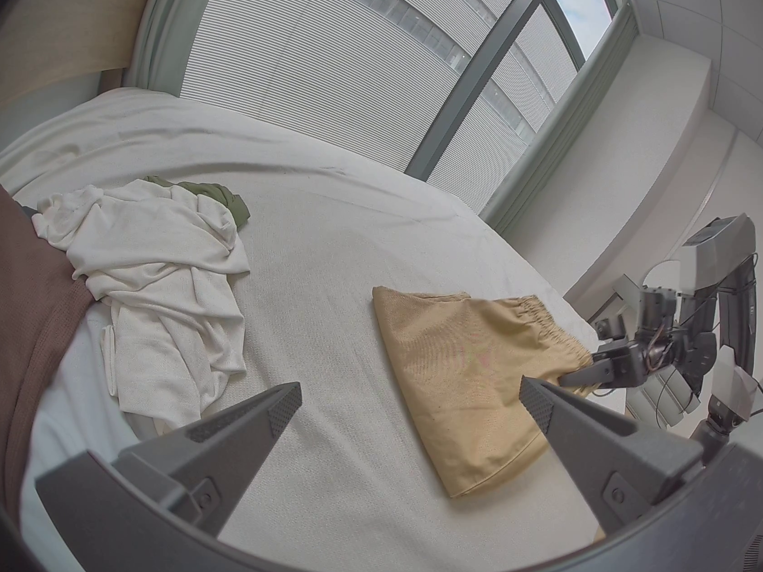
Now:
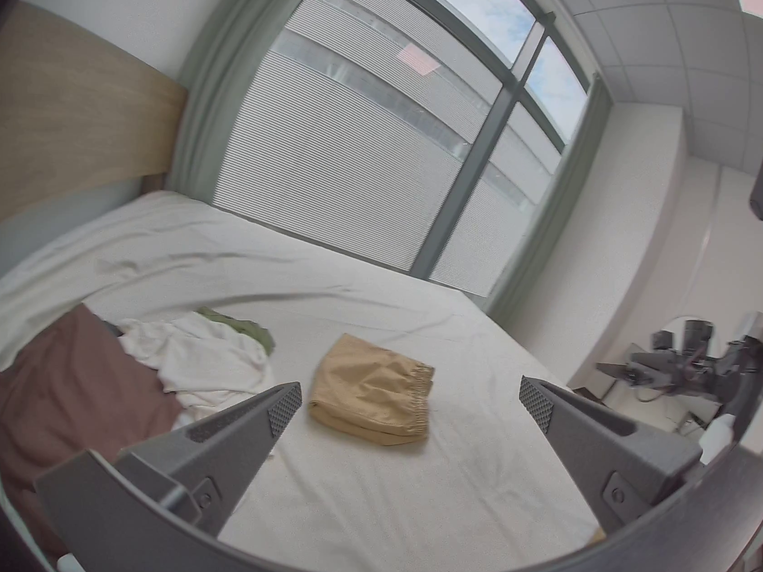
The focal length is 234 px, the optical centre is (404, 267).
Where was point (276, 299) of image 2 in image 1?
[252, 170]
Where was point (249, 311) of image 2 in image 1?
[216, 179]
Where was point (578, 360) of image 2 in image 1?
[570, 283]
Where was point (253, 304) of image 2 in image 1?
[222, 174]
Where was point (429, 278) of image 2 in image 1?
[426, 181]
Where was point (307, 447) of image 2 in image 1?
[296, 356]
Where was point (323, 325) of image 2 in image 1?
[314, 201]
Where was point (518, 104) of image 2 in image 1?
[539, 7]
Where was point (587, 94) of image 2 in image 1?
[613, 18]
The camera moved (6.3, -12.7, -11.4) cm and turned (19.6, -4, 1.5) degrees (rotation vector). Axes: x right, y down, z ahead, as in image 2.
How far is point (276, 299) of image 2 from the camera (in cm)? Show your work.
Same point in image 1: (252, 170)
Lens distortion: too large to triangulate
Estimated depth: about 59.0 cm
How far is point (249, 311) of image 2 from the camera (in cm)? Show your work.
Same point in image 1: (216, 179)
Lens distortion: too large to triangulate
Estimated depth: about 49.5 cm
